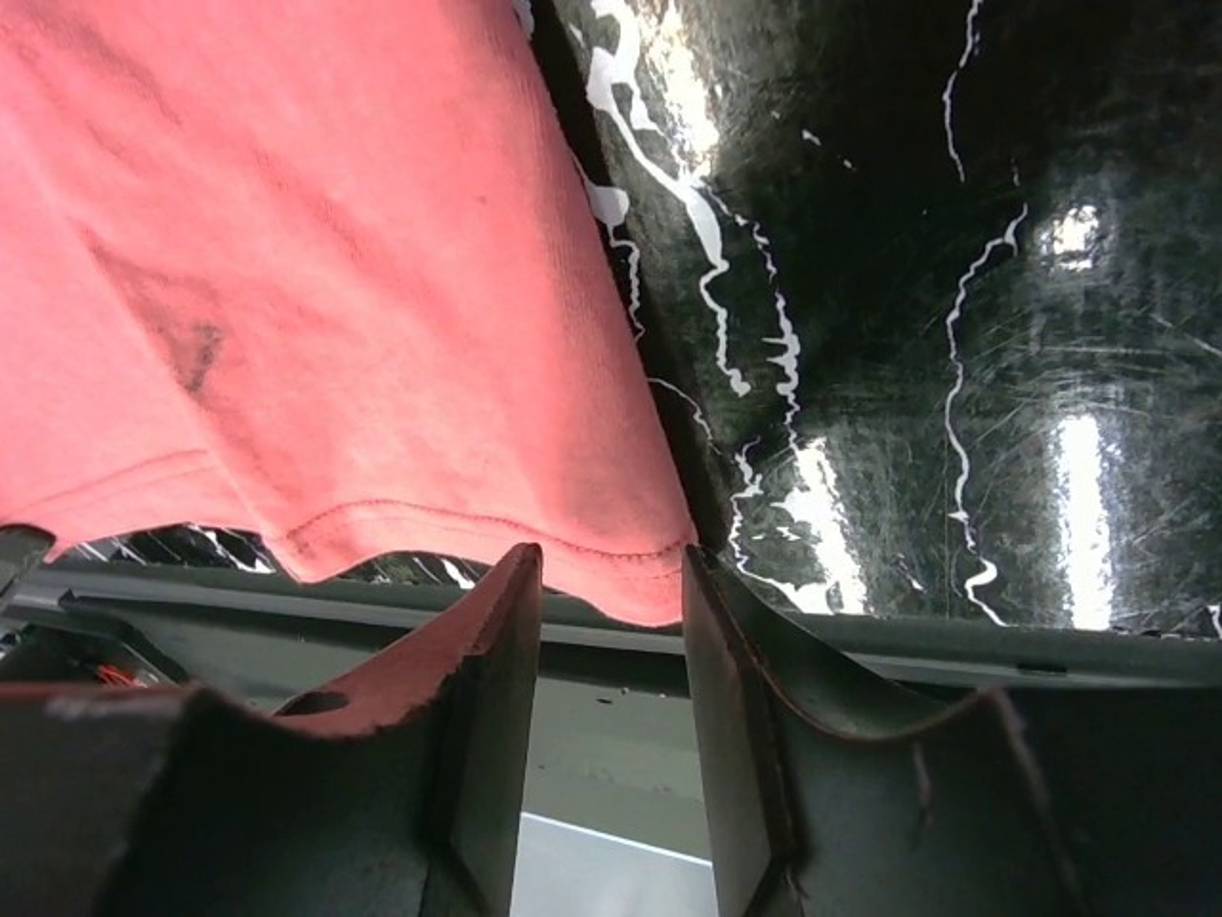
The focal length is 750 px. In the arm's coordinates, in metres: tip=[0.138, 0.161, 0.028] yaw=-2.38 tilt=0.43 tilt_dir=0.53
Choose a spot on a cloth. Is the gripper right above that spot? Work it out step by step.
Cloth: at (312, 314)
Spot straight below the gripper: (618, 548)
Error right in the image ≈ -0.067 m
Error up in the image ≈ 0.037 m
Image right, in the arm's axes = (cos(yaw), sin(yaw)) = (cos(-2.38), sin(-2.38)) = (-0.724, -0.690)
Image up, in the arm's axes = (-sin(yaw), cos(yaw)) = (0.690, -0.724)
Move = error right · image right + error up · image up = -0.067 · (-0.724, -0.690) + 0.037 · (0.690, -0.724) = (0.074, 0.019) m
New position = tip + move = (0.138, 0.161) + (0.074, 0.019) = (0.212, 0.180) m
Distance to move = √(0.074² + 0.019²) = 0.076 m
Lined up (within 0.02 m)? 0.076 ≥ 0.02, so no
